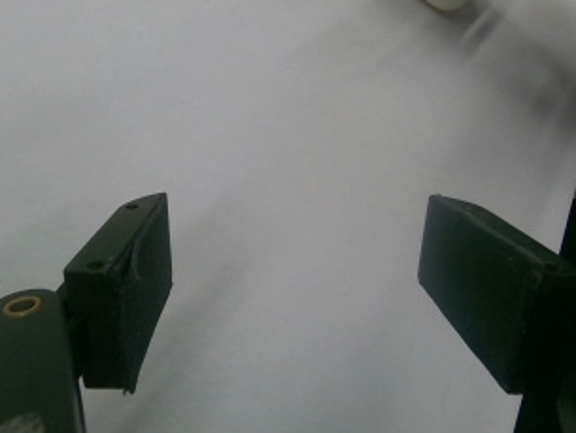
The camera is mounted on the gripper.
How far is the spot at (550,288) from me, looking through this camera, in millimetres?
Estimated at 73 millimetres.

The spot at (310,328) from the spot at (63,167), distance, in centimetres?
roughly 12 centimetres

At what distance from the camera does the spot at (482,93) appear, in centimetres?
Depth: 30 centimetres.

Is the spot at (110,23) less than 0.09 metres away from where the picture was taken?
Nope

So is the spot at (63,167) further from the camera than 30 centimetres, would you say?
Nope

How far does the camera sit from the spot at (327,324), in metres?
Roughly 0.17 metres from the viewpoint.

